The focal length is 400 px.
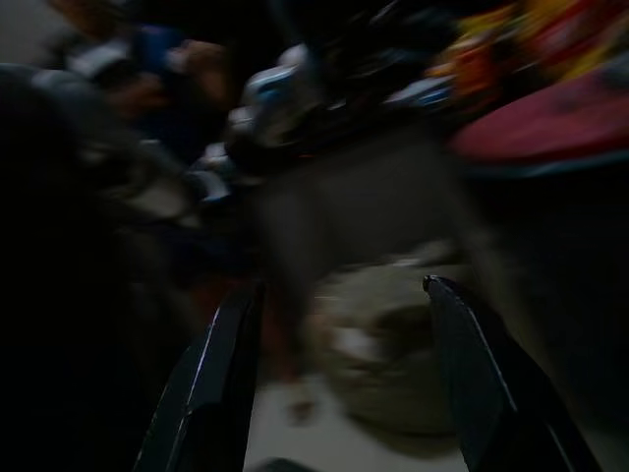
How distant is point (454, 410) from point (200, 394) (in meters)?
0.054

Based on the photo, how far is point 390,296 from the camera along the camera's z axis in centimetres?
93.0

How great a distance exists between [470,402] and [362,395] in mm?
1001

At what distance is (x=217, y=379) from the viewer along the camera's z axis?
69mm

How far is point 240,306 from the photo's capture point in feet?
0.288

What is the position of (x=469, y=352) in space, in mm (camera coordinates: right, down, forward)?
(32, 26, 82)

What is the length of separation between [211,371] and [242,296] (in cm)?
2.3

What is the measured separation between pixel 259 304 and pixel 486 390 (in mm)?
55

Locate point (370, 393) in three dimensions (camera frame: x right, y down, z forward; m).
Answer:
(0.134, 0.414, 0.974)

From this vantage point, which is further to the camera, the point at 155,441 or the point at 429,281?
the point at 429,281

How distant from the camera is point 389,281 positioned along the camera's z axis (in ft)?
3.145

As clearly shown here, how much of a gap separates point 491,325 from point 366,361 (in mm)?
919

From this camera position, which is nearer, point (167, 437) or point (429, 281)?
point (167, 437)

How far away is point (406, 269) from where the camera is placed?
0.969m

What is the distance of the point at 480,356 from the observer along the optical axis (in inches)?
3.04

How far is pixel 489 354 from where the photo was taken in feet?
0.244

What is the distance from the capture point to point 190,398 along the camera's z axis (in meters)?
0.066

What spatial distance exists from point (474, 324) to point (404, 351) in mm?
895

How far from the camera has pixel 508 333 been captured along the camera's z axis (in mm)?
80

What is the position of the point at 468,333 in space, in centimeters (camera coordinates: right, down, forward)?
(3.2, 2.3, 8.4)
